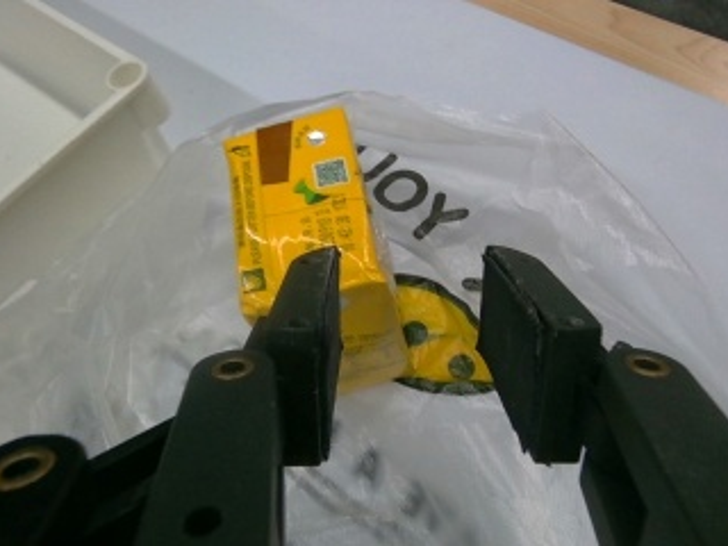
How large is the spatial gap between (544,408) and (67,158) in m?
0.22

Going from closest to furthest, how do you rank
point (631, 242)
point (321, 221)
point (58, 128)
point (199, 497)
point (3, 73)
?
1. point (199, 497)
2. point (321, 221)
3. point (631, 242)
4. point (58, 128)
5. point (3, 73)

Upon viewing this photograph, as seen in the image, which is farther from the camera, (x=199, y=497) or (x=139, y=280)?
(x=139, y=280)

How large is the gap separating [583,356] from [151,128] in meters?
0.23

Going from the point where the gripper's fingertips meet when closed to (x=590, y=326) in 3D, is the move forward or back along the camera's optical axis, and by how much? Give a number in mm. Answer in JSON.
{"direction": "back", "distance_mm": 40}

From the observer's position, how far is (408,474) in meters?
0.20

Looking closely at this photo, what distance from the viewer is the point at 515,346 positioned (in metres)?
0.08

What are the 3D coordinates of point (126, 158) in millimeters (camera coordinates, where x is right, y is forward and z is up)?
(-113, 239, 55)

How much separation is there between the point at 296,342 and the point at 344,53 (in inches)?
11.46

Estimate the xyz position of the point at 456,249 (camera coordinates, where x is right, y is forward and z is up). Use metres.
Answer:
(0.045, 0.239, 0.012)

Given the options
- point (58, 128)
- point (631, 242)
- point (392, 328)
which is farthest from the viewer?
point (58, 128)

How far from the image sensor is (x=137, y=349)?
242 mm

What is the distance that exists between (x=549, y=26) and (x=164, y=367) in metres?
0.33

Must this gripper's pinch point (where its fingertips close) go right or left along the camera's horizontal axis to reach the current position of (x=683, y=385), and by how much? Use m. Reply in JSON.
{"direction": "right", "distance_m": 0.030}

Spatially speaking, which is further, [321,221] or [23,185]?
[23,185]

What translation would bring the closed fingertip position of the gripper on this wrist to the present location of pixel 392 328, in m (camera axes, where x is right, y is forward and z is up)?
(-0.004, 0.047, -0.011)

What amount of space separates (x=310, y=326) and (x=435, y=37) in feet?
0.97

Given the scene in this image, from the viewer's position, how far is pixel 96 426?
0.751 feet

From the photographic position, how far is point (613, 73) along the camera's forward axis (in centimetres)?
28.2

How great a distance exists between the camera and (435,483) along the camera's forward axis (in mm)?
201

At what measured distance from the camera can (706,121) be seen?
0.26 m

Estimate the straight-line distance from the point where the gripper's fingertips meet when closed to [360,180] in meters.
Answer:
0.05

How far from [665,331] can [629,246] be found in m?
0.05

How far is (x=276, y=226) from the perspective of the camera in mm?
140

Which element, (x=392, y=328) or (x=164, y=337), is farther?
(x=164, y=337)

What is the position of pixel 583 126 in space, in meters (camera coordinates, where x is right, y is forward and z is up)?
(0.122, 0.269, 0.082)

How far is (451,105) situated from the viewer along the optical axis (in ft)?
0.95
